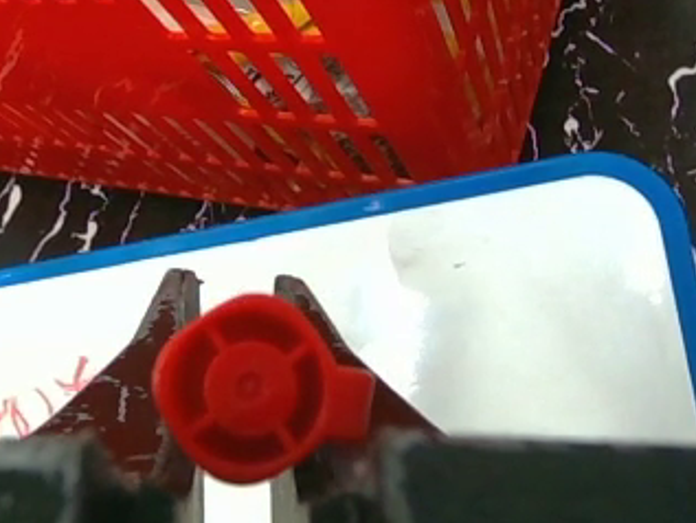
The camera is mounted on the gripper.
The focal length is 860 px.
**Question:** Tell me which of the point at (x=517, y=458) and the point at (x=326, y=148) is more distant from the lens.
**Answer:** The point at (x=326, y=148)

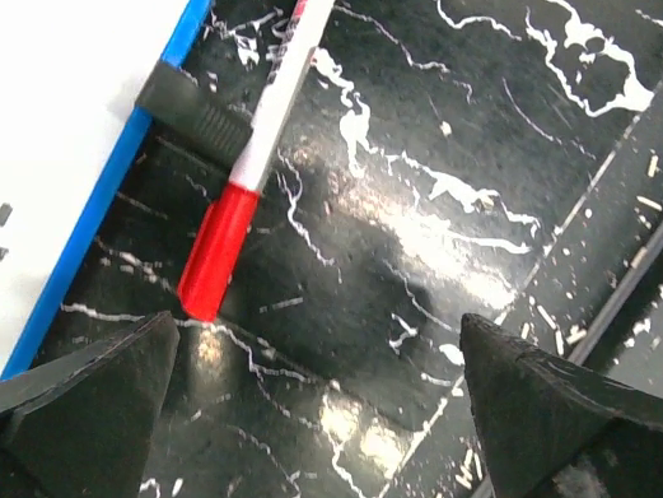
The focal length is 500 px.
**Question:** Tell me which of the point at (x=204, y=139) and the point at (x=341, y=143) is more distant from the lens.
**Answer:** The point at (x=341, y=143)

